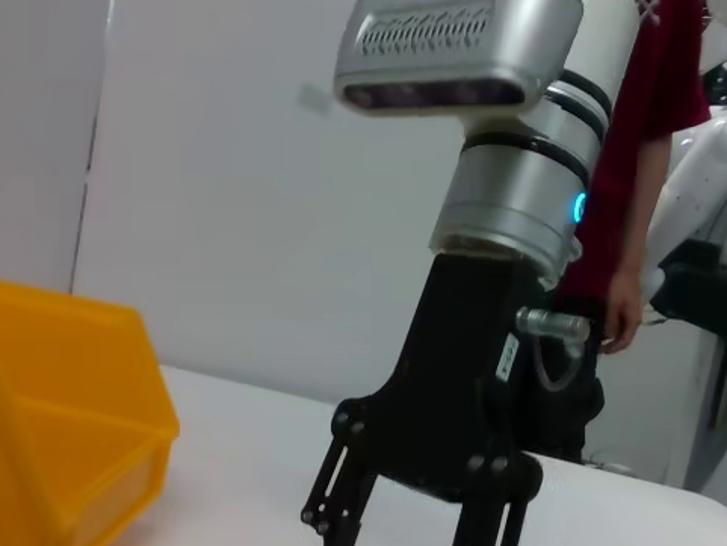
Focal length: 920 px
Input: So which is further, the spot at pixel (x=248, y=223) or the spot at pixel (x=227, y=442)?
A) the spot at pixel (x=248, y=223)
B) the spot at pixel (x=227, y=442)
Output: A
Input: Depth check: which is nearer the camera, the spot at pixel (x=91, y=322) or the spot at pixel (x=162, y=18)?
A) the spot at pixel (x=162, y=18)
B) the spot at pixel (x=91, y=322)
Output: B
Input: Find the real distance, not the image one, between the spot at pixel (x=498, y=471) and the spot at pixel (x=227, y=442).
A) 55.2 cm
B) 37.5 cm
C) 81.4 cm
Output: B
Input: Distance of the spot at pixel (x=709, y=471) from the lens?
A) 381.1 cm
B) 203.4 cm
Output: B
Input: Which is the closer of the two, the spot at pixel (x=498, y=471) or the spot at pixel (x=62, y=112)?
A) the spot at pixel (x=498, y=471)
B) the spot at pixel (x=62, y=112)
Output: A
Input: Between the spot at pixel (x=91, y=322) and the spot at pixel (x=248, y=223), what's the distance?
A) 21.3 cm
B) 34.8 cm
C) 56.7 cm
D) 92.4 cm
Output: B
